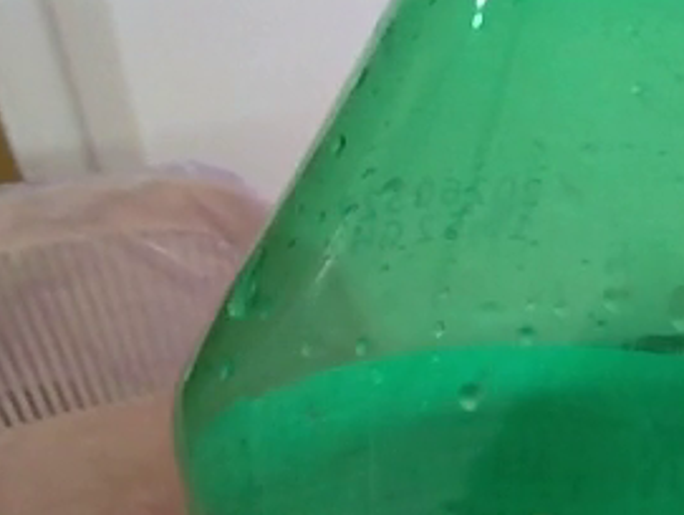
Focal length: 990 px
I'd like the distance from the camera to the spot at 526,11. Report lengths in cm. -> 6.4 cm
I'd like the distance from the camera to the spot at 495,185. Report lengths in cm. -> 6.1 cm
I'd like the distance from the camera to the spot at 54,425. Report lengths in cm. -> 39.7 cm
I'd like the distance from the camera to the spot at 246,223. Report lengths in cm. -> 33.9 cm
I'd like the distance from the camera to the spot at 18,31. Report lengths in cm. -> 49.7 cm
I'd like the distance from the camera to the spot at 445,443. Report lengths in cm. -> 5.7 cm
